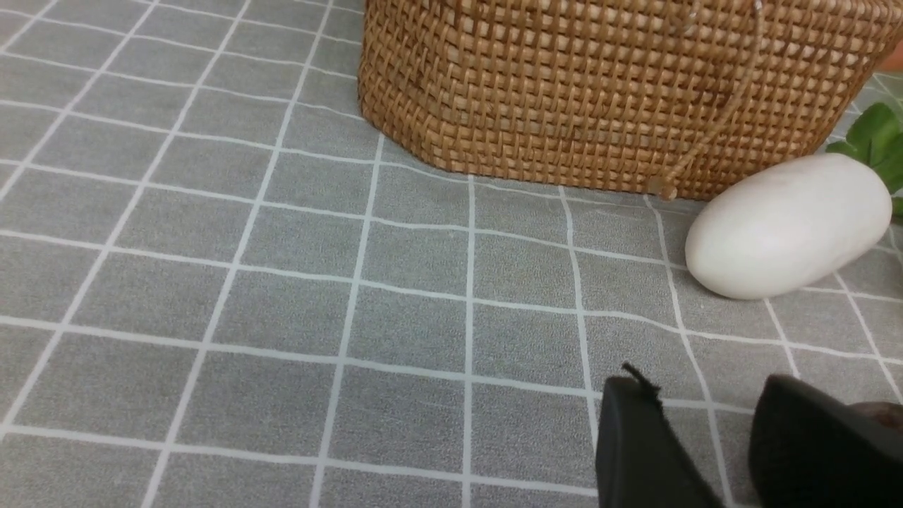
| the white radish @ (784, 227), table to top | 5 cm |
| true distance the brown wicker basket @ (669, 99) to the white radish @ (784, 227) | 8 cm |
